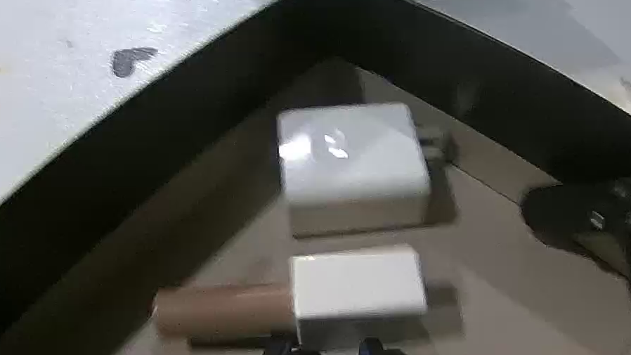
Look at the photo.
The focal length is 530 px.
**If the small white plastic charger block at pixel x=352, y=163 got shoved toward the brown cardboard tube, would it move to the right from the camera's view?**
no

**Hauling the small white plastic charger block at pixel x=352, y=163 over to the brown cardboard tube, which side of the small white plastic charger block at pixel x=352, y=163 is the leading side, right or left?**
left

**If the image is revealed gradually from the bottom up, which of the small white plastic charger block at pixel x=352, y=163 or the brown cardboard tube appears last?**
the small white plastic charger block

